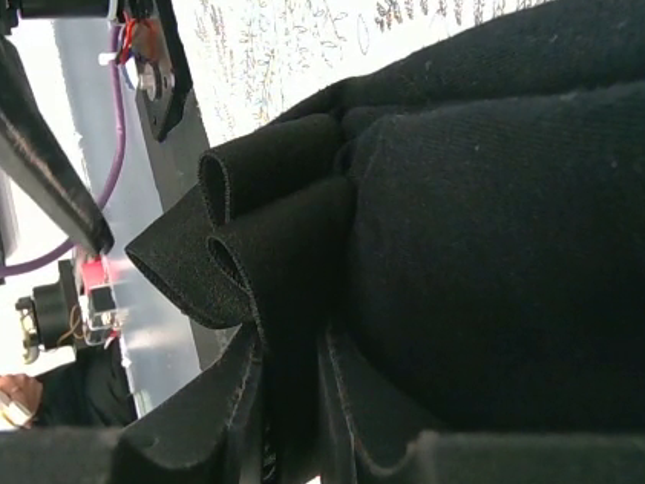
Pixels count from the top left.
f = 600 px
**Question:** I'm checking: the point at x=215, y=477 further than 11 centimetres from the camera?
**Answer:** no

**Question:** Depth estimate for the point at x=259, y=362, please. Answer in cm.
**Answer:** I'd say 10.8 centimetres.

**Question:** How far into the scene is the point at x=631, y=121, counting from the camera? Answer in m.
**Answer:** Its depth is about 0.072 metres.

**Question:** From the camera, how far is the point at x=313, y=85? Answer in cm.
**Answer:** The point at x=313, y=85 sits about 16.8 centimetres away.

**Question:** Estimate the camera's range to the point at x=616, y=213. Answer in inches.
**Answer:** Estimated at 3.0 inches.

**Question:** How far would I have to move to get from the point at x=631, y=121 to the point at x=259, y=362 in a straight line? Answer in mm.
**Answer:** About 70 millimetres, straight-line.

